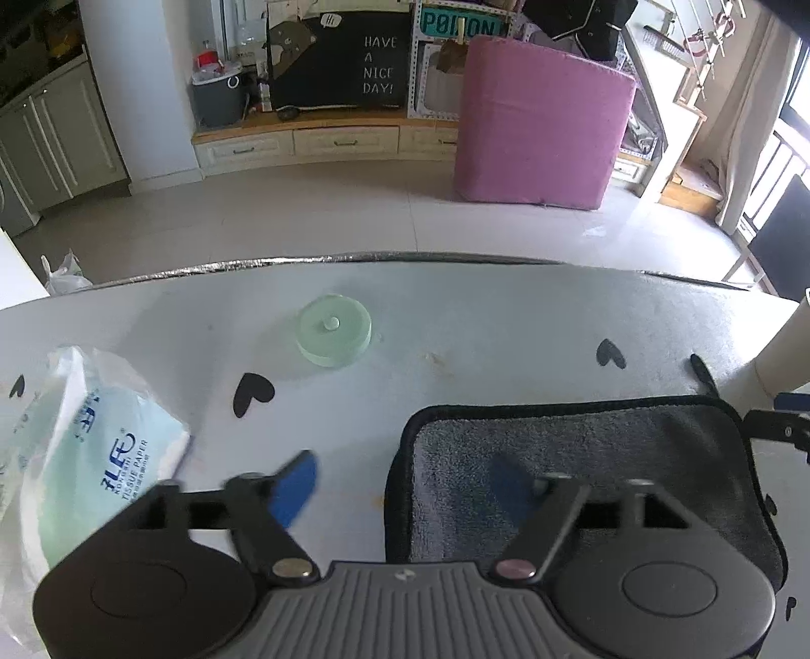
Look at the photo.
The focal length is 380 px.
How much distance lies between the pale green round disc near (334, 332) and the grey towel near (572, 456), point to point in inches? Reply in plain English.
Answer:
The direct distance between the pale green round disc and the grey towel works out to 6.6 inches.
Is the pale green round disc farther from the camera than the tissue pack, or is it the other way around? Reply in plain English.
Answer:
In terms of distance to the camera, between the pale green round disc and the tissue pack the larger belongs to the pale green round disc.
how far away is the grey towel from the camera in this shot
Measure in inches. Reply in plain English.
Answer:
The grey towel has a depth from the camera of 8.3 inches.
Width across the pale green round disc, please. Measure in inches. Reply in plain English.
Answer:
Side to side, the width of the pale green round disc is about 2.0 inches.
